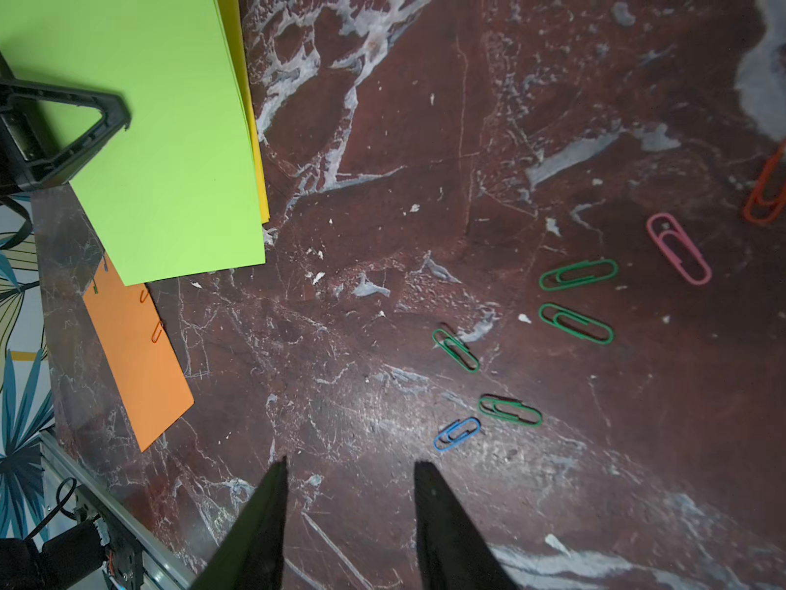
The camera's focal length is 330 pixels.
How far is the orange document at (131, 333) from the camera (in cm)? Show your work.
Physical size: about 20.7 cm
Edges: (103, 258), (168, 428)
Size in pixels = sqrt((168 - 103)^2 + (428 - 258)^2) = 182 px
Depth = focal length * physical size / size in pixels = 330 * 20.7 / 182 = 37.5 cm
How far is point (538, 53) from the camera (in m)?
0.143
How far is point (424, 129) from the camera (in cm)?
17.4
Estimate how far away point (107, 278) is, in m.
0.403
